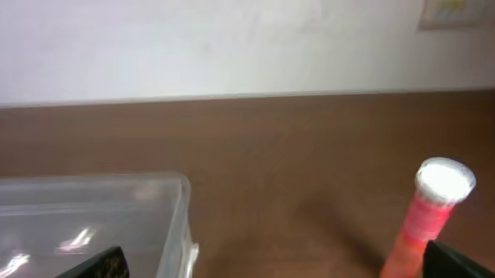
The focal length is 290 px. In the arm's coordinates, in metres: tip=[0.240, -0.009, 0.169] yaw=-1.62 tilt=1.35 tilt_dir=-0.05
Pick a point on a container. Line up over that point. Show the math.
Container: pixel (56, 219)
Where the gripper would land: below the image
Gap right in the image ≈ -0.214 m
Gap up in the image ≈ 0.139 m
Image right, in the arm's axes = (cos(yaw), sin(yaw)) = (cos(-1.62), sin(-1.62)) = (-0.049, -0.999)
Image up, in the arm's axes = (-sin(yaw), cos(yaw)) = (0.999, -0.049)
Move = gap right * image right + gap up * image up = -0.214 * (-0.049, -0.999) + 0.139 * (0.999, -0.049) = (0.149, 0.207) m
Target = tip + move = (0.240, -0.009) + (0.149, 0.207) = (0.389, 0.198) m
Length of the move = sqrt(0.149^2 + 0.207^2) = 0.255 m
Lined up before the move (within 0.02 m)? 0.255 >= 0.02, so no
